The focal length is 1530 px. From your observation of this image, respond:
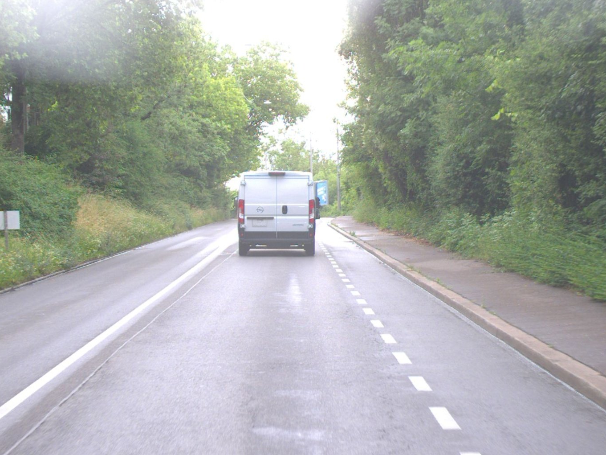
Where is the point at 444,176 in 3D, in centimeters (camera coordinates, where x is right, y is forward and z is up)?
(451, 4851, 160)

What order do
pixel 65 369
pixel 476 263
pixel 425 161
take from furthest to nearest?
pixel 425 161
pixel 476 263
pixel 65 369

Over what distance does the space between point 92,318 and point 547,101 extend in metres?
9.18

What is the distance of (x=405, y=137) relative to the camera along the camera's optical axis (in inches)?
1901

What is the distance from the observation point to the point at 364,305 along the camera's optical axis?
21.2 m

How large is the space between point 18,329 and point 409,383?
7.80m

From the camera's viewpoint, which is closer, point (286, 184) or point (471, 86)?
point (471, 86)

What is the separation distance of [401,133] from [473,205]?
26.8ft

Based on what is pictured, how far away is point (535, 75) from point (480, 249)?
31.8 ft

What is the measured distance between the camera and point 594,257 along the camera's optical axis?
2166cm

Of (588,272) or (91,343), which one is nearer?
(91,343)

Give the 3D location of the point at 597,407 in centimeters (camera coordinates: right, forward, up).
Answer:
(218, 1127, -132)

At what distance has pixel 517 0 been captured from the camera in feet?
102

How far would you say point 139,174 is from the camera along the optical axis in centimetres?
7063

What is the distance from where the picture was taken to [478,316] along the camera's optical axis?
19.3m

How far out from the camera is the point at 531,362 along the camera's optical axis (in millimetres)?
14202

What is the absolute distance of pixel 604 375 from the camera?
40.0 ft

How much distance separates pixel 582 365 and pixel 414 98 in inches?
1291

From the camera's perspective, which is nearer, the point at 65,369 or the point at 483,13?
the point at 65,369

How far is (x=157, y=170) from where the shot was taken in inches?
2859

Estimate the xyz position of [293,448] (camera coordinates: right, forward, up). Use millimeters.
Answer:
(-60, 9334, -1337)

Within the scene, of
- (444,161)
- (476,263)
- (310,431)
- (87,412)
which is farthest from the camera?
(444,161)

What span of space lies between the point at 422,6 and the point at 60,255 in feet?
50.1
